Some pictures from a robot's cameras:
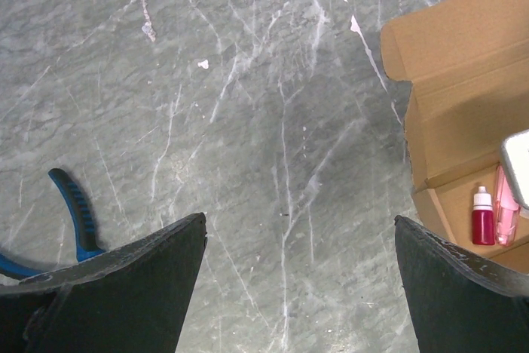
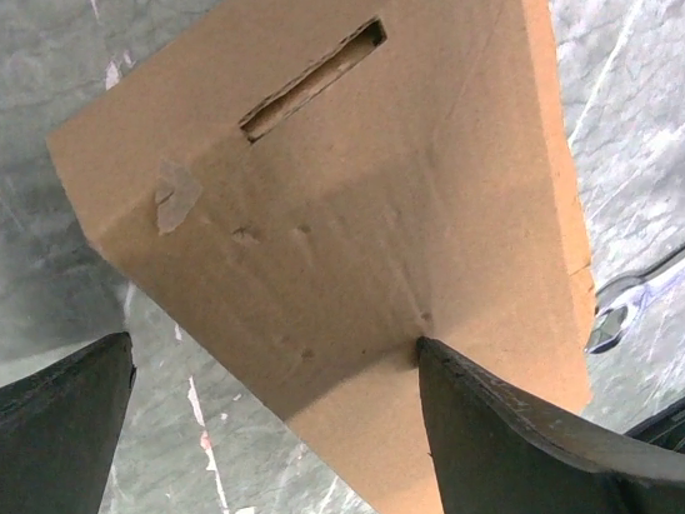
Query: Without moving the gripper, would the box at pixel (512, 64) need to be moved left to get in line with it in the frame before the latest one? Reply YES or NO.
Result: YES.
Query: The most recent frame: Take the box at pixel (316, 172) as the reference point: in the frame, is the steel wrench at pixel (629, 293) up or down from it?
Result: down
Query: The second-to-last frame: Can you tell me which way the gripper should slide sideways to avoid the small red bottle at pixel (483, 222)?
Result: left
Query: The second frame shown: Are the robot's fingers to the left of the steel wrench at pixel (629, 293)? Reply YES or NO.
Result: YES.
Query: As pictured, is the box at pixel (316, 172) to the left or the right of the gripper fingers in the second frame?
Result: right
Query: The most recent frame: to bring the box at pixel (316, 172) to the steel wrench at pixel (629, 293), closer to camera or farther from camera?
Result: farther
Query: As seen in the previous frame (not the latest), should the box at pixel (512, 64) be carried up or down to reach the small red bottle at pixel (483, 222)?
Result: down
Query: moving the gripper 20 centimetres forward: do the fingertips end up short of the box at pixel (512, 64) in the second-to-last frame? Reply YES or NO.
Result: NO.
